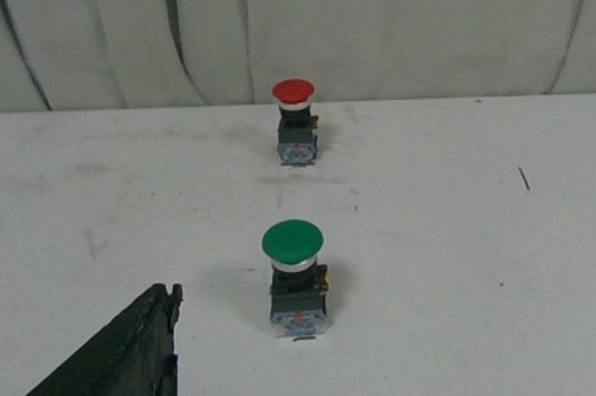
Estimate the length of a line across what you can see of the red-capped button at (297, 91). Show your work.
Physical size ≈ 3.7 cm
Edge pixels: (273, 91), (313, 91)
Apparent size = 313 - 273 = 40 px
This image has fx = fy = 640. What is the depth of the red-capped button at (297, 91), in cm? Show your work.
Distance = focal length × physical size / apparent size = 640 × 3.7 / 40 = 59.2 cm
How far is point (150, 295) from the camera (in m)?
0.094
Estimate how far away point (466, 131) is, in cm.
66.1
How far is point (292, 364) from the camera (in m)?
0.411
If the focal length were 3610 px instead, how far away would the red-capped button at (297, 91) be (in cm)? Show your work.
Distance = focal length × physical size / apparent size = 3610 × 3.7 / 40 = 333.9 cm
